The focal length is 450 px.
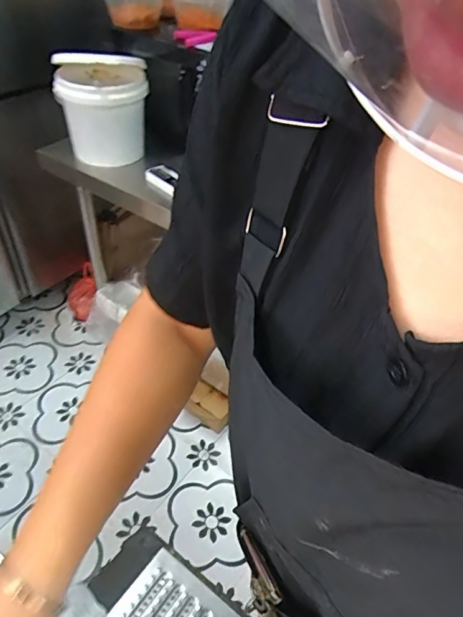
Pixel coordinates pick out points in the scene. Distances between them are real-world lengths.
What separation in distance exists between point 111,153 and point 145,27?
0.334 metres

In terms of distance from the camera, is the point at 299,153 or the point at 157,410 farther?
the point at 157,410

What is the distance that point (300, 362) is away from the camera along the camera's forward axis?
23.6 cm

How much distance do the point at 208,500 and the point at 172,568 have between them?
19.8 cm

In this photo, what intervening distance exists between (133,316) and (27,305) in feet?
4.894

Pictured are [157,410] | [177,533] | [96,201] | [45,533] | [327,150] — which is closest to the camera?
[327,150]

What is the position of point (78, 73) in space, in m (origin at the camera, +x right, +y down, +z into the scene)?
(-0.377, -0.581, 1.100)

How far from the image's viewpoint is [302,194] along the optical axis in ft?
0.750

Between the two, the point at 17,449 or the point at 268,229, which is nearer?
the point at 268,229

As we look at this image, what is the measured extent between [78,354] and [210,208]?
146.6cm

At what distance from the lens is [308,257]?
0.753ft

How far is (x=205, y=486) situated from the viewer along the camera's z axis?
1311mm

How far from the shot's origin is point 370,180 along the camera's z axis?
20.1 centimetres

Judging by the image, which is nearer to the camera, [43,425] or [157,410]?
[157,410]

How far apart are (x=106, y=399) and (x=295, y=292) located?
19.4 centimetres

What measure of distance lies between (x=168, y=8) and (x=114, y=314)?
0.877 meters

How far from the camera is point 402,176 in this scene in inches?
7.35

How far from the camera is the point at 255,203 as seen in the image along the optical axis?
0.259 m

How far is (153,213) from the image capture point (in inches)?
48.12

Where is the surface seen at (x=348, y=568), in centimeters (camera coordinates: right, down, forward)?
(6.2, 13.7, 23.4)

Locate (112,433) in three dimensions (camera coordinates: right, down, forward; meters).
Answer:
(-0.093, 0.098, 0.348)

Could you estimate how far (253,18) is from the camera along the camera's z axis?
0.226m

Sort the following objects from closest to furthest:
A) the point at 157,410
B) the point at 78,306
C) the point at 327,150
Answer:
the point at 327,150, the point at 157,410, the point at 78,306
